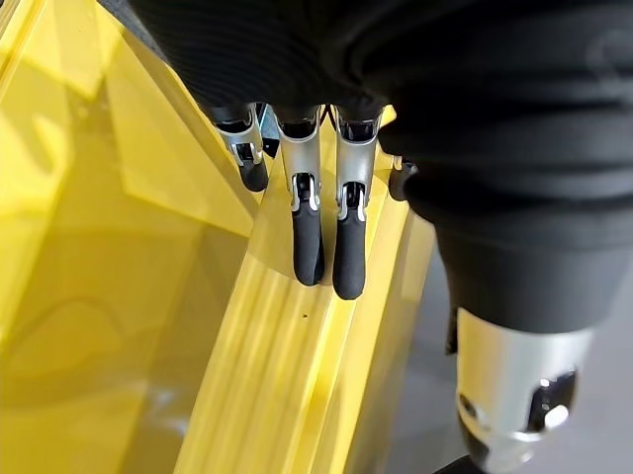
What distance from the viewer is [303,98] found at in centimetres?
8.3

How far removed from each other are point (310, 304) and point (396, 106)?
0.293 ft

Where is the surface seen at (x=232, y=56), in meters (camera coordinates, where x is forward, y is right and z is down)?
(0.073, -0.021, -0.046)

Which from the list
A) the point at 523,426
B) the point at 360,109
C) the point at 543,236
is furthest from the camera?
the point at 360,109

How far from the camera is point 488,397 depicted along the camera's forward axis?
71 mm

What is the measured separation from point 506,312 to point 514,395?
0.02 meters

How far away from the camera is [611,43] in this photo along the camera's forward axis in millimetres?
39

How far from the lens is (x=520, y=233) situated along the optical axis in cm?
5.2

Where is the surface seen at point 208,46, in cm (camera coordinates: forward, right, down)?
(7.1, -2.7, -4.8)

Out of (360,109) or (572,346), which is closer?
(572,346)

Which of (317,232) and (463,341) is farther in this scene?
(317,232)

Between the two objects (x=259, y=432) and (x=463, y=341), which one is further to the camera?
(x=259, y=432)

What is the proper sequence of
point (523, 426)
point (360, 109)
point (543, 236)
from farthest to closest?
point (360, 109)
point (523, 426)
point (543, 236)

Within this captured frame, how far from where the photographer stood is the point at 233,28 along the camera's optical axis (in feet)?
0.21

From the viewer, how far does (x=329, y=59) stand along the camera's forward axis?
62mm

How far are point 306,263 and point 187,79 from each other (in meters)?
0.07

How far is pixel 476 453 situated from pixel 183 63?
125mm

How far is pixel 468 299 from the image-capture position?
6.6cm

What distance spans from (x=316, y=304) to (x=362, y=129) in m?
0.07

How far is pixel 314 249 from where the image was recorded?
0.13 metres

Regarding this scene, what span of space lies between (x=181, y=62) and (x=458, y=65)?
6.7 centimetres

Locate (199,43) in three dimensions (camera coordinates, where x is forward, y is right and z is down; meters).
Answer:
(0.071, -0.028, -0.048)

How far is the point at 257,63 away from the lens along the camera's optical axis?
0.07 metres
